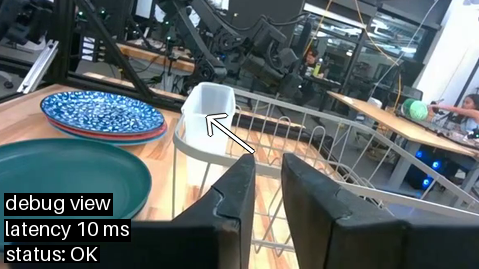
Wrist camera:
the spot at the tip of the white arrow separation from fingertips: 21.2 cm
